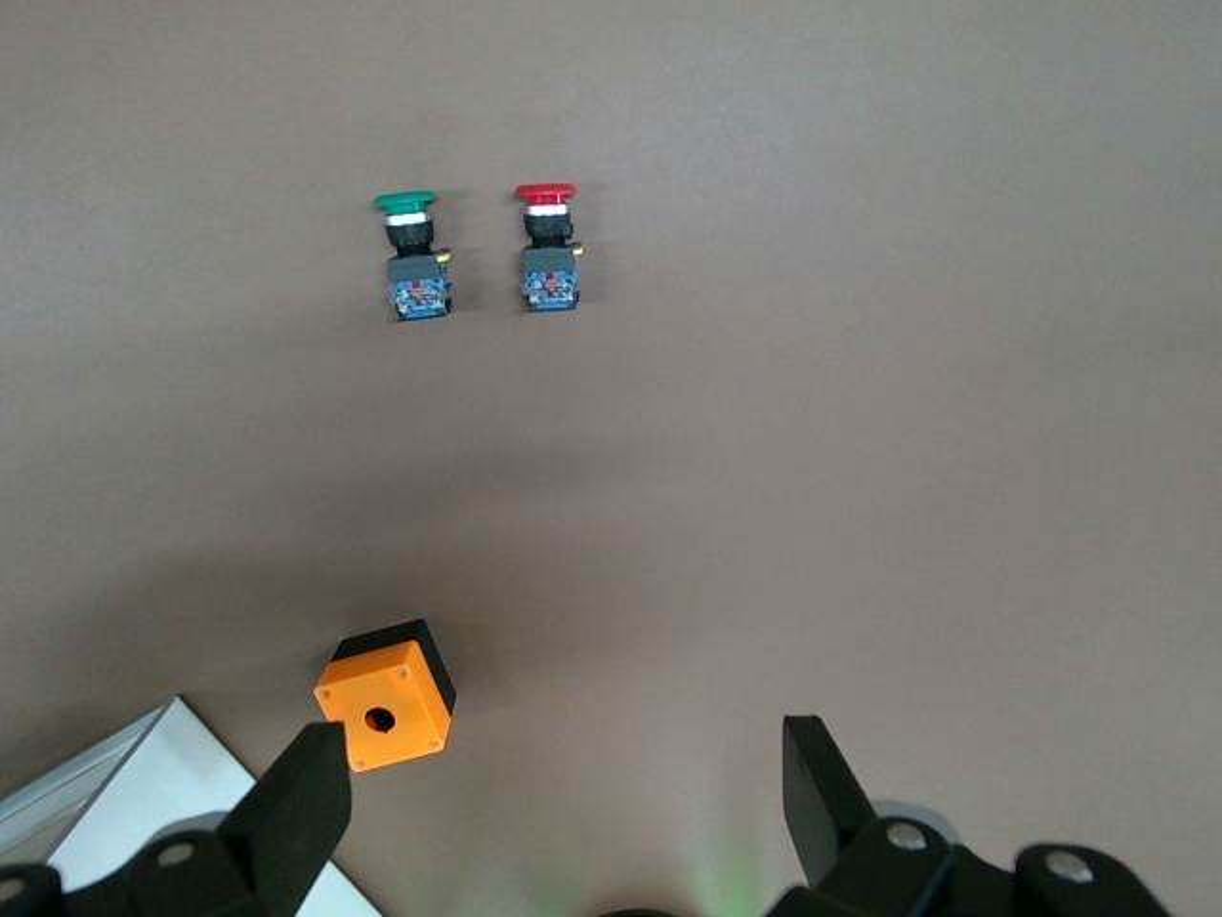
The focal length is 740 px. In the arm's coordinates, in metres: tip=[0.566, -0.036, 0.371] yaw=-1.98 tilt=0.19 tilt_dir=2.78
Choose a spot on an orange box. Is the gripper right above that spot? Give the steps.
Orange box: pixel (384, 686)
Spot straight below the gripper: (589, 382)
Gap right in the image ~ -0.149 m
Gap up in the image ~ -0.206 m
Image right, in the arm's axes = (cos(yaw), sin(yaw)) = (cos(-1.98), sin(-1.98)) = (-0.398, -0.917)
Image up, in the arm's axes = (-sin(yaw), cos(yaw)) = (0.917, -0.398)
Move = gap right * image right + gap up * image up = -0.149 * (-0.398, -0.917) + (-0.206) * (0.917, -0.398) = (-0.130, 0.219) m
Goal = tip + move = (0.566, -0.036) + (-0.130, 0.219) = (0.436, 0.183) m
Length of the move = sqrt((-0.130)**2 + 0.219**2) = 0.255 m
Lined up (within 0.02 m)? 0.255 >= 0.02, so no
